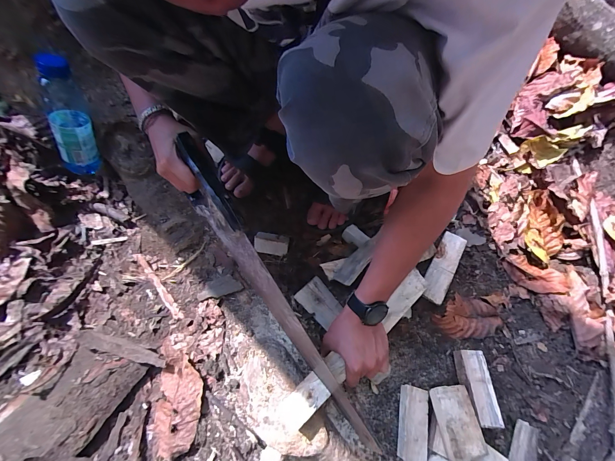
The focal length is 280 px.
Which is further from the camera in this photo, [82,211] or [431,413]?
[82,211]

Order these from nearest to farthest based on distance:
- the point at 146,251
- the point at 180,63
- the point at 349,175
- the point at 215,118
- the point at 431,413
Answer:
the point at 349,175 < the point at 180,63 < the point at 215,118 < the point at 431,413 < the point at 146,251

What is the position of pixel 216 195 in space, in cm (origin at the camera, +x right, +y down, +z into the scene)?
(-12.7, -5.0, 39.6)

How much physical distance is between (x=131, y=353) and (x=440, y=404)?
20.97 inches

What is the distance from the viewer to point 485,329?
0.548 meters

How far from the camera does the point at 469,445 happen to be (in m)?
0.433

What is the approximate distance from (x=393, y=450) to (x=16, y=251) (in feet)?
2.596

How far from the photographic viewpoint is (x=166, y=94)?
1.174 feet

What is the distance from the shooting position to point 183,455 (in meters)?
0.454

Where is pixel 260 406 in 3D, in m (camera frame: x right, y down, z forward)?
(-0.073, 0.274, 0.439)

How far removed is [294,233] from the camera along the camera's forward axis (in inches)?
23.70

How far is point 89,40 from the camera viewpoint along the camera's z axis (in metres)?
0.265

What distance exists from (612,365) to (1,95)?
133.0 centimetres

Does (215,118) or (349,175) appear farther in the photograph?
(215,118)

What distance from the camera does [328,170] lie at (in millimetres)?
225

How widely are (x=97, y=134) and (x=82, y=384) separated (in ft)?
1.533

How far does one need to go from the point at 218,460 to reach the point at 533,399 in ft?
1.839

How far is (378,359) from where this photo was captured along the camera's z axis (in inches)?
17.12

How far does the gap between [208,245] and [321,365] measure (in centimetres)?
32.2

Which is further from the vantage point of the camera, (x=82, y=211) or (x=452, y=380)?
(x=82, y=211)

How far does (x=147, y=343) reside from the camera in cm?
51.0

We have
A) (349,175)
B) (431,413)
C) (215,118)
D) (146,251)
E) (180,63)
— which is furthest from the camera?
(146,251)

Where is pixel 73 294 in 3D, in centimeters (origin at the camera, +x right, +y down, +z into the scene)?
(-43.7, 12.0, 52.8)
